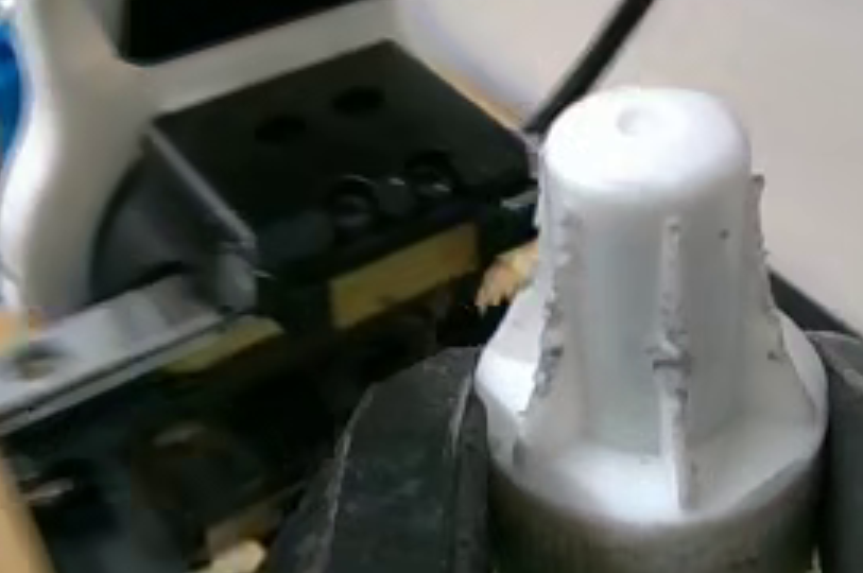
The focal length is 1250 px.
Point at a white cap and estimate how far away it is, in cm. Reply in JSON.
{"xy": [648, 383], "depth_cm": 8.2}
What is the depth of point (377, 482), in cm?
7.6
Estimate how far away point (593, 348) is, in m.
0.082
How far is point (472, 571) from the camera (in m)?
0.070
